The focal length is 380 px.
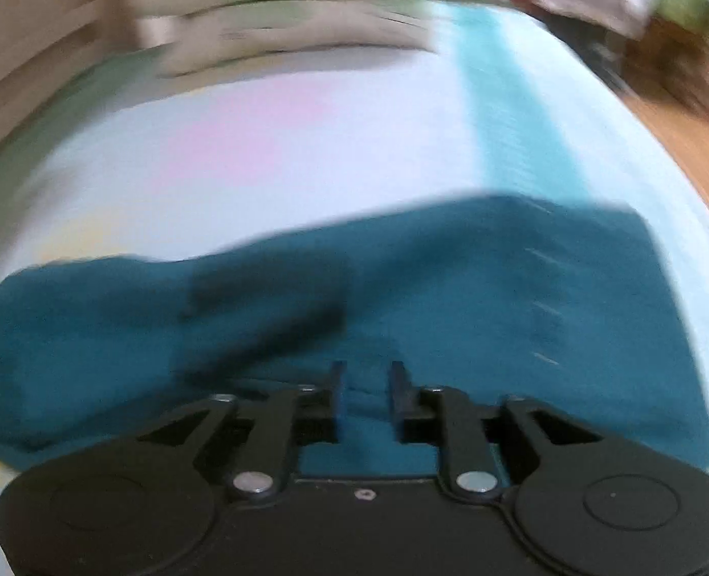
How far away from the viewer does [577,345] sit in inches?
8.63

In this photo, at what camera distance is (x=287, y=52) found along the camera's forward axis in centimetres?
57.2

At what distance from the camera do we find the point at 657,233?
0.905ft

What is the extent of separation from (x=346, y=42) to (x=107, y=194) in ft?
1.436

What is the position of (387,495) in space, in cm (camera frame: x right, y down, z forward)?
(0.5, 3.3, 5.4)

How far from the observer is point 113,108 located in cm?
62.1

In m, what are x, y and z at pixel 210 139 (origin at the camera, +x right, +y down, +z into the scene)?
(-0.189, -0.192, 0.443)

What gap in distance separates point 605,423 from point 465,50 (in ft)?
2.065

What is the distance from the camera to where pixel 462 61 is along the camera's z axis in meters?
0.524

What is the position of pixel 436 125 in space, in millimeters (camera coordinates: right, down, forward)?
(93, -187, 401)

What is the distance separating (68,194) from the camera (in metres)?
0.435

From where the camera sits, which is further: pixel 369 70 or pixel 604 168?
pixel 369 70

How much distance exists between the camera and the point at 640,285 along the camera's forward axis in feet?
0.794

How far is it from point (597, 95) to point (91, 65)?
137.1cm

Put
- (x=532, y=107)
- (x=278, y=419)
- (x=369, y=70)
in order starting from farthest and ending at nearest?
(x=369, y=70) > (x=532, y=107) > (x=278, y=419)

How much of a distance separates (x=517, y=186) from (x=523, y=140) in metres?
0.091

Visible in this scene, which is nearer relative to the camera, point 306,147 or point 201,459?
point 201,459

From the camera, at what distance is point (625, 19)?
2.739 ft

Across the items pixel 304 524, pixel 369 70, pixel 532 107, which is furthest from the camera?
pixel 369 70

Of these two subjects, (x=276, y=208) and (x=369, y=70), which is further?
(x=369, y=70)

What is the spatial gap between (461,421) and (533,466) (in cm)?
2.0

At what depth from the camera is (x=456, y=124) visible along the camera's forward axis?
0.398 meters

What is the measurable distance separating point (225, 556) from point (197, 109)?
2.035ft
